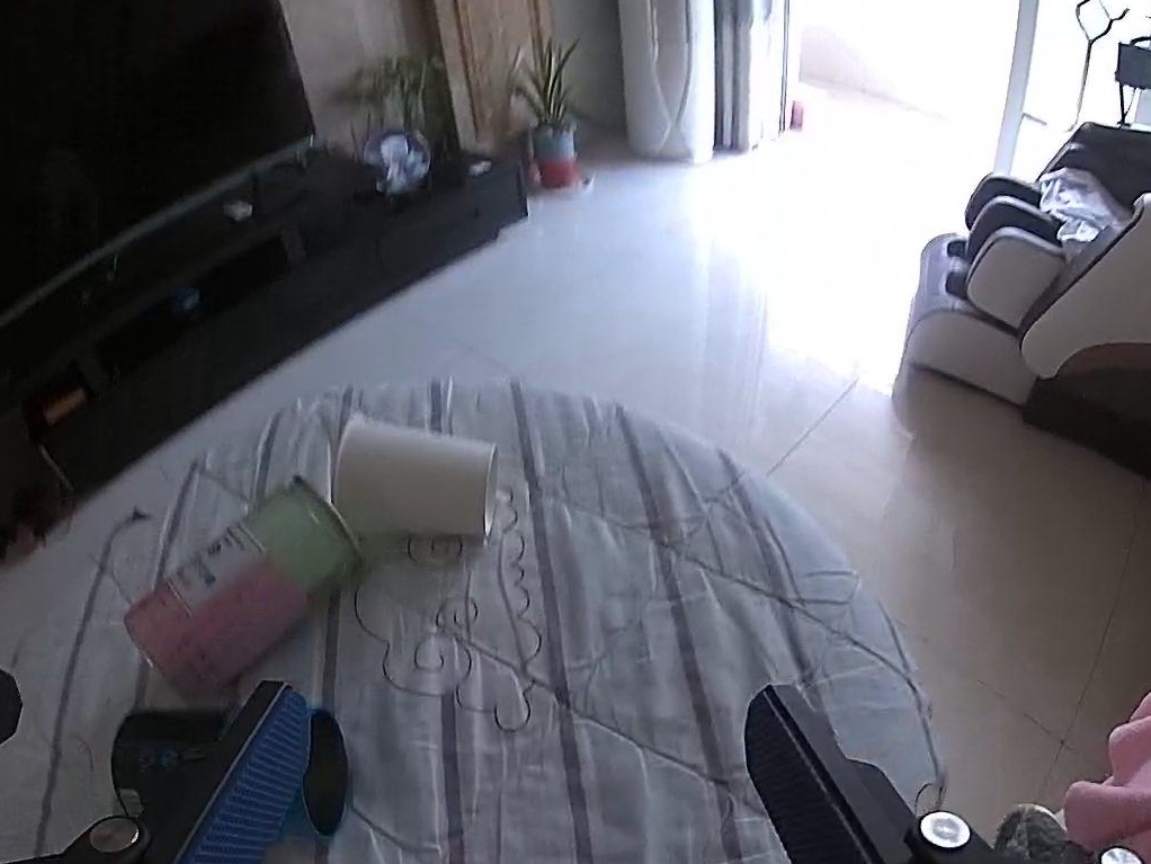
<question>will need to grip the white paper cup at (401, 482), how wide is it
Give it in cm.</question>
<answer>5.9</answer>
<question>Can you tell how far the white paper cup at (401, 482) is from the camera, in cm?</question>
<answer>38.3</answer>
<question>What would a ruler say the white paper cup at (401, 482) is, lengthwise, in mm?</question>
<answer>90</answer>
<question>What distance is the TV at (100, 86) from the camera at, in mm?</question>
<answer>1178</answer>
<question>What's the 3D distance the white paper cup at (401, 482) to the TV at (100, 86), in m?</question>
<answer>1.574</answer>
